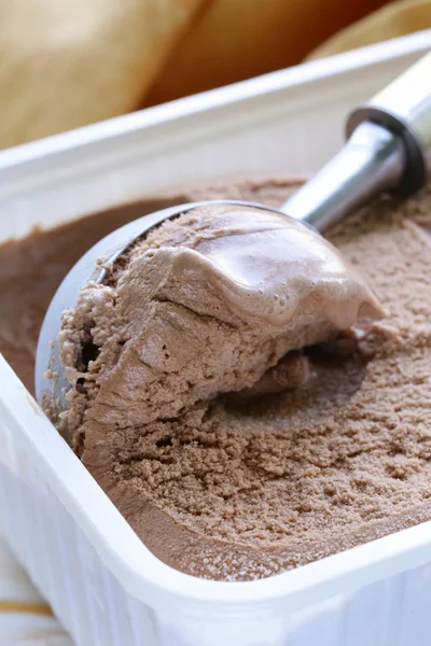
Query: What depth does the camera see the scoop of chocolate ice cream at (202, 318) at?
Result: It's about 26.7 cm away.
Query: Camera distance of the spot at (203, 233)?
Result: Estimated at 27.6 cm.
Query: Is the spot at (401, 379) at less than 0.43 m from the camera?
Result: Yes
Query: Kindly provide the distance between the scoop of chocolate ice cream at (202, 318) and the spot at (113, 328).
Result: The distance is about 1.7 cm.
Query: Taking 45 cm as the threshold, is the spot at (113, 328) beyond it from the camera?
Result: No
